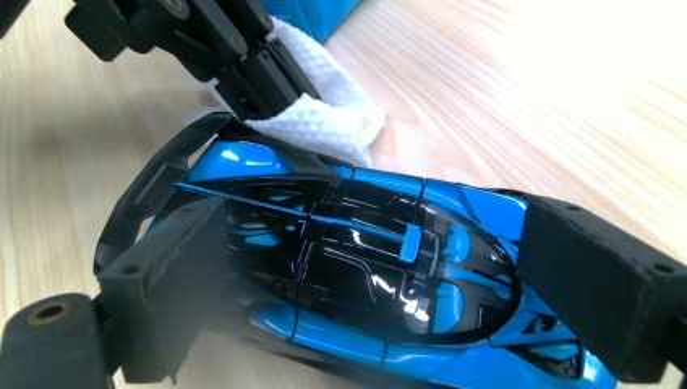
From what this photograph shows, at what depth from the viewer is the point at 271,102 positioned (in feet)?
0.411

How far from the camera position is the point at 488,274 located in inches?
3.90

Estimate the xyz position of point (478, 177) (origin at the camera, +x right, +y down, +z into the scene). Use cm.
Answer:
(5.7, -0.7, 14.7)

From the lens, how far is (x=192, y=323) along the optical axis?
2.71 inches

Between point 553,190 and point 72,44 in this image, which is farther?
point 72,44

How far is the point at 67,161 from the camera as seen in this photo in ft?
0.546

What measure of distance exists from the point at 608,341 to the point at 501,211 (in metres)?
0.051

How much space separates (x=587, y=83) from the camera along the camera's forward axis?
17.7cm

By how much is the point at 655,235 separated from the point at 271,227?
0.137 m

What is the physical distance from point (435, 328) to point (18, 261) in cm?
15.7

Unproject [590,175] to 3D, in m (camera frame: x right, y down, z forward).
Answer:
(0.102, -0.007, 0.144)

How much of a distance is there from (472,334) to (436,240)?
0.085 ft

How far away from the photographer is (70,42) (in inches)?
9.06

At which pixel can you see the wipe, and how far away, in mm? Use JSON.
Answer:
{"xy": [324, 122], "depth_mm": 132}

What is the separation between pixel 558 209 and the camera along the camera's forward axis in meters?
0.077

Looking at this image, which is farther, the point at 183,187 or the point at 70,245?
the point at 70,245

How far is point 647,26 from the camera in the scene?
20.2cm

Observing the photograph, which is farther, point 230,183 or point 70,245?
point 70,245
